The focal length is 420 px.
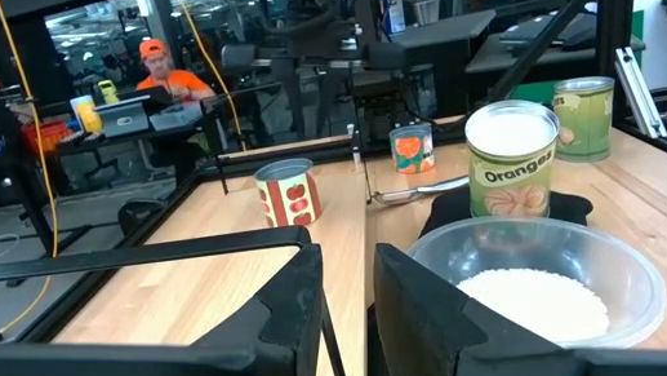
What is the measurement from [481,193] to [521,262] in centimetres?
6.5

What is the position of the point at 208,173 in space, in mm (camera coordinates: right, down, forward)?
(-248, -28, 812)

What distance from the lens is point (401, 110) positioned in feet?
2.38

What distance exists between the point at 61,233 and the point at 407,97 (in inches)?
140.45

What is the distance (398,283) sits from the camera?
0.276 ft

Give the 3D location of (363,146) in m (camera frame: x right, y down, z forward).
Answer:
(0.052, -0.074, 0.758)

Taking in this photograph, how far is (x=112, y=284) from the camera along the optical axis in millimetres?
499

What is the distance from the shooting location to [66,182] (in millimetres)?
3847

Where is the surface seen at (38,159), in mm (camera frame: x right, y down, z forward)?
(-2024, -194, 2714)

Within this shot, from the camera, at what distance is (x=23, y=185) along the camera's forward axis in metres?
2.73

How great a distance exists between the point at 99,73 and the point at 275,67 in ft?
13.45

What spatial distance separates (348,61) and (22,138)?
3010 mm

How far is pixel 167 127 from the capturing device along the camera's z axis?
2.15m

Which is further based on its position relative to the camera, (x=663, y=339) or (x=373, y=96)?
(x=373, y=96)

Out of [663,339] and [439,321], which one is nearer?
[439,321]

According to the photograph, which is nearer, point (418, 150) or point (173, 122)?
point (418, 150)

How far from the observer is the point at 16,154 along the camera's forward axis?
8.405ft

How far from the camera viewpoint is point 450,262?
1.155 feet

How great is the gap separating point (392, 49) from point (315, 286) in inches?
15.19

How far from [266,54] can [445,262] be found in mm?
262

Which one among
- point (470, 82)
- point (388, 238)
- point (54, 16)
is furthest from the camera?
point (54, 16)

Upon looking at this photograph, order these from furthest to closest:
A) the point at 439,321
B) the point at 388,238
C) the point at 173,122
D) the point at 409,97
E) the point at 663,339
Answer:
the point at 173,122 > the point at 409,97 > the point at 388,238 > the point at 663,339 > the point at 439,321

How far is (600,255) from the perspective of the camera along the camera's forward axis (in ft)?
1.02
